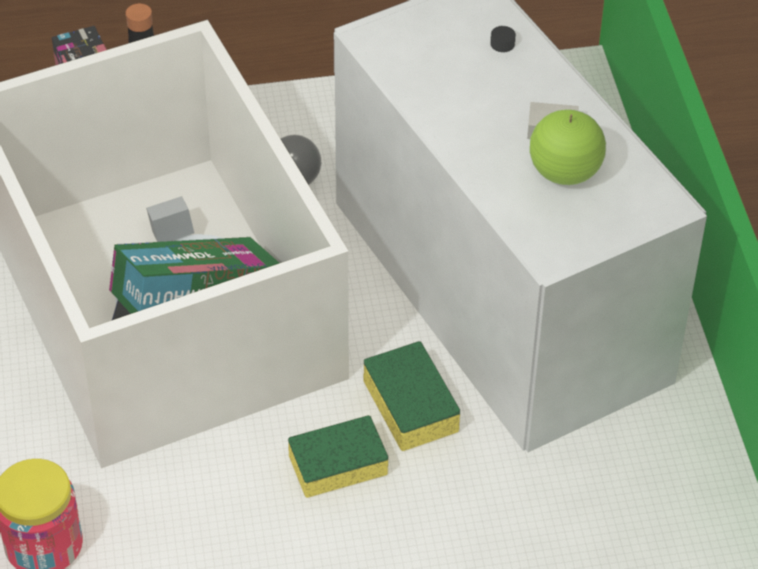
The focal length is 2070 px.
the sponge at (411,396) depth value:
2.31 m
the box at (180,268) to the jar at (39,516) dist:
0.34 m
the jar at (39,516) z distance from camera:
2.12 m
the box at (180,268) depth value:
2.31 m
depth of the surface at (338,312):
2.27 m
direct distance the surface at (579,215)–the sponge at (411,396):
0.30 m
